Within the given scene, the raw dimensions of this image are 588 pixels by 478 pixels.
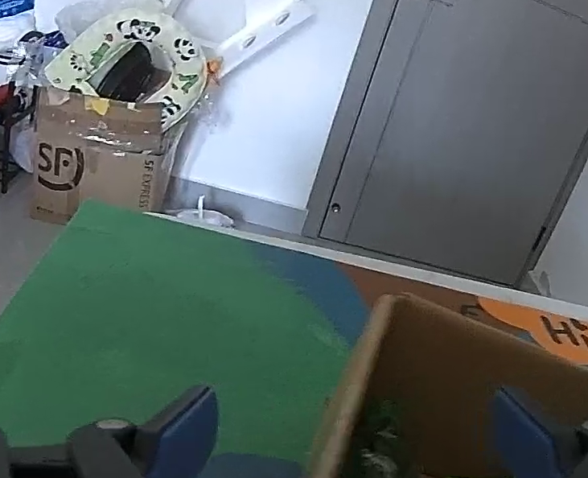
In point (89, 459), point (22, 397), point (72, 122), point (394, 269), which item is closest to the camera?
point (89, 459)

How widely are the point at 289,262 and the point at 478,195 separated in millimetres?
1678

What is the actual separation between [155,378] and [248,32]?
4.935ft

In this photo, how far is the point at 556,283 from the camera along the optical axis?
6.325 feet

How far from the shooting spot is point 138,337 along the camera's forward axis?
0.358m

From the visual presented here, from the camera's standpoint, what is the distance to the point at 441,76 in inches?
72.04

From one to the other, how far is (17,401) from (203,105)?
1.658 metres

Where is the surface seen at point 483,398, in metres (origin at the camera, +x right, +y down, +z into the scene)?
(0.091, 0.078, 0.276)

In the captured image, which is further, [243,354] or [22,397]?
[243,354]

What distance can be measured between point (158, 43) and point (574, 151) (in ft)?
4.671

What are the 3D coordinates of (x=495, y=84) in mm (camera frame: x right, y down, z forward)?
(648, -507, 1833)

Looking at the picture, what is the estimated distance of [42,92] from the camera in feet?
5.004

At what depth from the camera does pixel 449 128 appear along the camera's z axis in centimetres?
190.9

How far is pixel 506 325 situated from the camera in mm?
485

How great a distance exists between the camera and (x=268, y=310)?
0.420m

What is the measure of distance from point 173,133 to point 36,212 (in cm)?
49.3

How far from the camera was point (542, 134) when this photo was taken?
1.910m

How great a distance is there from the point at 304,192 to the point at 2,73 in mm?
1076

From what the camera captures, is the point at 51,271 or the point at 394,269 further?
the point at 394,269

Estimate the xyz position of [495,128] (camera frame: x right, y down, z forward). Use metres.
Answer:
(0.666, -0.374, 1.906)

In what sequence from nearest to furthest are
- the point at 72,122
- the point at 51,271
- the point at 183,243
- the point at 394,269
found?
1. the point at 51,271
2. the point at 183,243
3. the point at 394,269
4. the point at 72,122

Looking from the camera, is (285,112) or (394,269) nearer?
(394,269)

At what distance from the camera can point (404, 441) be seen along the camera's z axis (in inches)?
11.00
